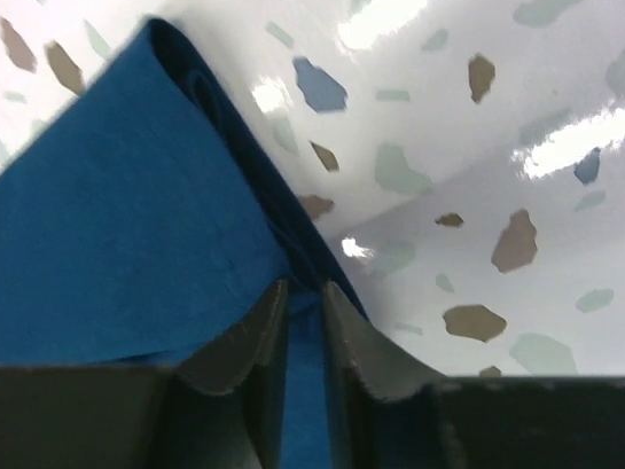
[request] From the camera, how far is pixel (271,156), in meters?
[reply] Around 0.162 m.
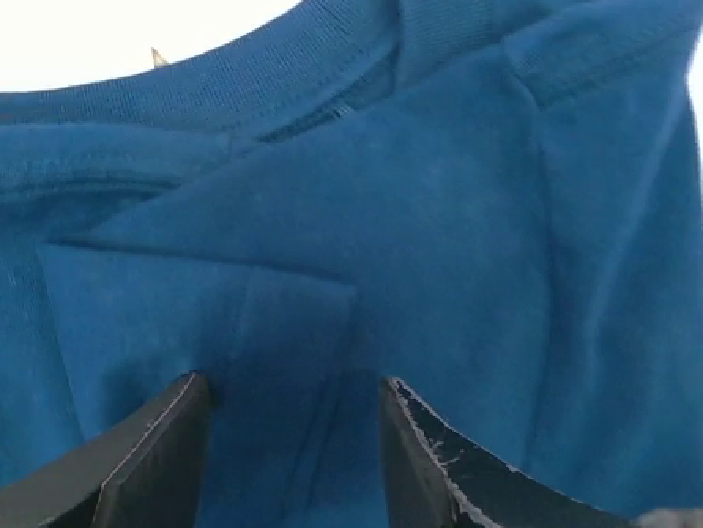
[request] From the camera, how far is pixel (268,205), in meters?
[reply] Around 0.151 m.
